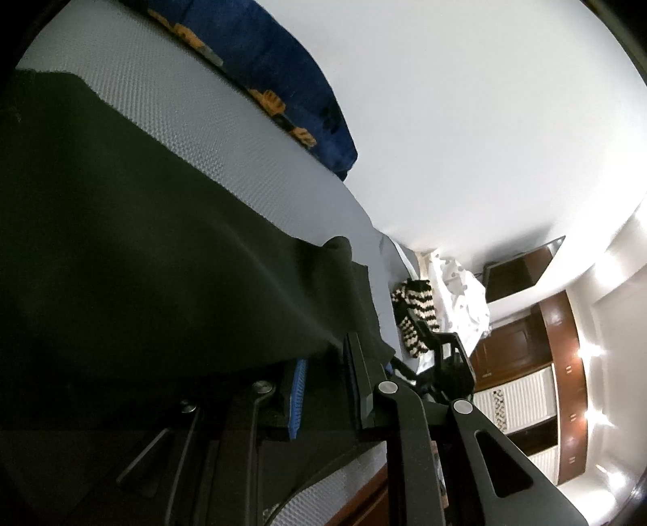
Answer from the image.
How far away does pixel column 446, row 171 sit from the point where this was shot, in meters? Maybe 0.639 meters.
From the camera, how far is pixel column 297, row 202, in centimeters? Maybe 35.0 centimeters.
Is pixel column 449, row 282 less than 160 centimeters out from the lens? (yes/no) yes
